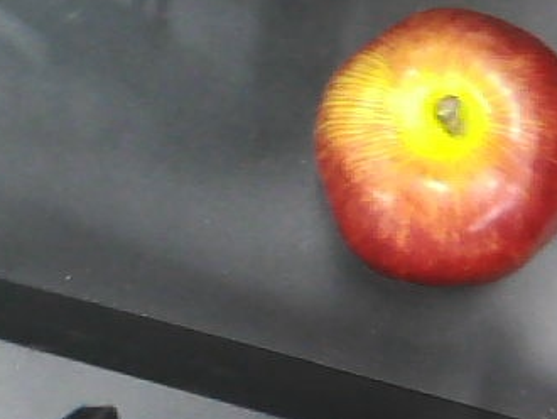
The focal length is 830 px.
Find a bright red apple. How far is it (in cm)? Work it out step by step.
Location: (453, 125)
Endpoints: (452, 9), (452, 282)
Apparent size = 282 - 9 = 273 px
Actual size: about 7.3 cm
Distance = focal length * actual size / apparent size = 830 * 7.3 / 273 = 22.2 cm
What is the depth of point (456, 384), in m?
0.29
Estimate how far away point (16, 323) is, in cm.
26.0
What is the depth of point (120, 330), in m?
0.28
